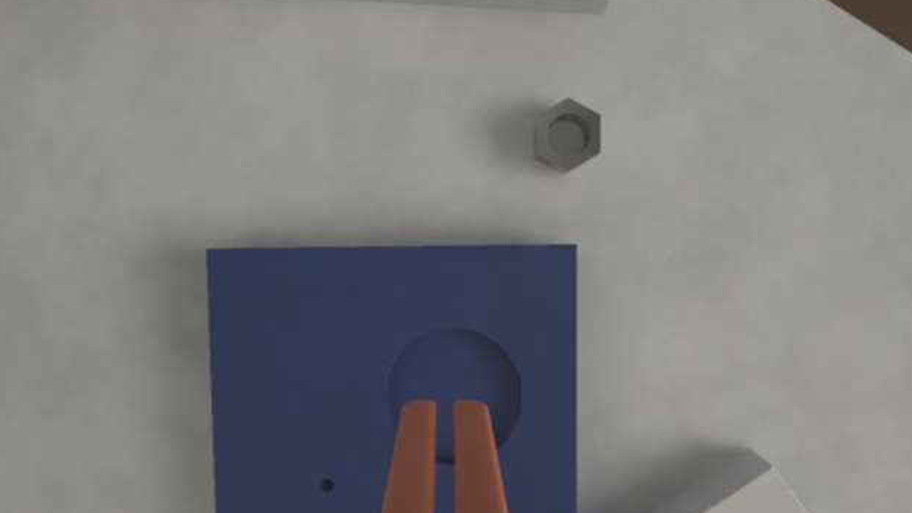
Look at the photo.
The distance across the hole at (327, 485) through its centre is 4 millimeters.
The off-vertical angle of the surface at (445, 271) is 90 deg.
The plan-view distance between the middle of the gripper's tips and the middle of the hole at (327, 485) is 59 millimeters.
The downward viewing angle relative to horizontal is 86 deg.
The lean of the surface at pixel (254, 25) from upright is 90 deg.
